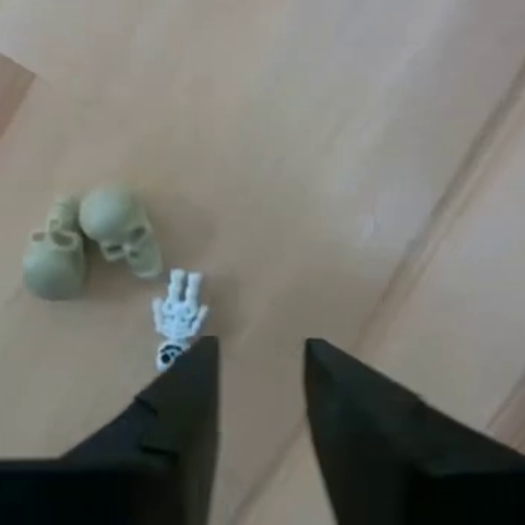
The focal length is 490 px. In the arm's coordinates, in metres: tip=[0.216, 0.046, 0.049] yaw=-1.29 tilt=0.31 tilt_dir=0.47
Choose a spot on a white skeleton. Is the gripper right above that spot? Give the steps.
White skeleton: pixel (179, 312)
Where the gripper would land: (259, 321)
Error right in the image ≈ -0.027 m
Error up in the image ≈ 0.004 m
Image right, in the arm's axes = (cos(yaw), sin(yaw)) = (cos(-1.29), sin(-1.29)) = (0.277, -0.961)
Image up, in the arm's axes = (-sin(yaw), cos(yaw)) = (0.961, 0.277)
Move = error right × image right + error up × image up = -0.027 × (0.277, -0.961) + 0.004 × (0.961, 0.277) = (-0.004, 0.027) m
Goal = tip + move = (0.216, 0.046) + (-0.004, 0.027) = (0.212, 0.073) m
Distance to move = √((-0.004)² + 0.027²) = 0.027 m
Lined up (within 0.02 m)? 0.027 ≥ 0.02, so no
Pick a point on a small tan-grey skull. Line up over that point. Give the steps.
Small tan-grey skull: pixel (116, 225)
Where the gripper would land: (259, 321)
Error right in the image ≈ -0.045 m
Error up in the image ≈ 0.033 m
Image right, in the arm's axes = (cos(yaw), sin(yaw)) = (cos(-1.29), sin(-1.29)) = (0.277, -0.961)
Image up, in the arm's axes = (-sin(yaw), cos(yaw)) = (0.961, 0.277)
Move = error right × image right + error up × image up = -0.045 × (0.277, -0.961) + 0.033 × (0.961, 0.277) = (0.019, 0.052) m
Goal = tip + move = (0.216, 0.046) + (0.019, 0.052) = (0.235, 0.098) m
Distance to move = √(0.019² + 0.052²) = 0.055 m
Lined up before the move (within 0.02 m)? 0.055 ≥ 0.02, so no
